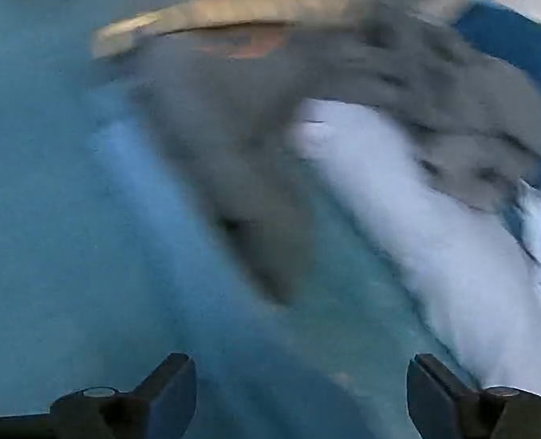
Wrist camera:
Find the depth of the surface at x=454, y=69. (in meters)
0.375 m

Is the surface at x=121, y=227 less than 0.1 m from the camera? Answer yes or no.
No

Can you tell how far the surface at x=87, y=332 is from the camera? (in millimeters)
188 mm

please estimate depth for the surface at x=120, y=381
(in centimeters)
18.6 cm

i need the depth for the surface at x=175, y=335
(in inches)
8.5 in

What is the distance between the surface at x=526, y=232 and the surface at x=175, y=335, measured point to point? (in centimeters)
33.5 cm

